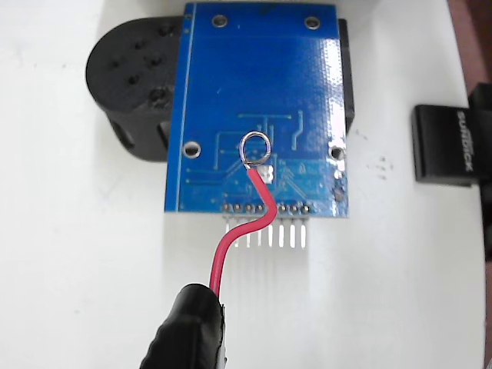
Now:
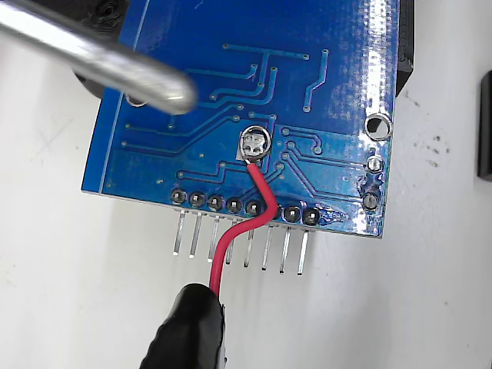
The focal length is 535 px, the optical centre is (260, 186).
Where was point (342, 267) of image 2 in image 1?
[328, 255]
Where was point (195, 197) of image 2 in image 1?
[237, 207]
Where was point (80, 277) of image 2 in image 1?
[144, 288]
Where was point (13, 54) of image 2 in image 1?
[64, 132]
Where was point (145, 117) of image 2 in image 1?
[198, 163]
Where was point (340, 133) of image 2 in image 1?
[315, 159]
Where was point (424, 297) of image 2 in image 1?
[389, 269]
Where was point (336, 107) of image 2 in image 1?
[311, 144]
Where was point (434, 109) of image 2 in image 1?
[379, 139]
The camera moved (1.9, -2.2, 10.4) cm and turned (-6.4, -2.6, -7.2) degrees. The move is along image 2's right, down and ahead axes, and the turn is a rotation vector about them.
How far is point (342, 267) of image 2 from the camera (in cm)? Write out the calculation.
Same point in image 1: (328, 255)
Lens distortion: small
Corrected for the turn = (328, 255) rotated by (6.4, 2.6, 7.2) degrees = (347, 205)
Disparity in y = 205 − 267 = -62 px
Pixels from centre = 205 − 186 = 19 px
Depth = (focal length × move down − pixels from centre × move ahead) / disparity = (535 × (-2.2) − 19 × 10.4) / (-62) = (-1177 − 197.6) / (-62) = -1374.6 / (-62) = 22.2 cm
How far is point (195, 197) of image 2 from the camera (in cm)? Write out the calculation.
Same point in image 1: (237, 207)
Lens distortion: small
Corrected for the turn = (237, 207) rotated by (6.4, 2.6, 7.2) degrees = (263, 146)
Disparity in x = 263 − 195 = 68 px
Pixels from centre = 263 − 260 = 3 px
Depth = (focal length × move right − pixels from centre × move ahead) / disparity = (535 × 1.9 − 3 × 10.4) / 68 = (1016.5 − 31.2) / 68 = 985.3 / 68 = 14.5 cm
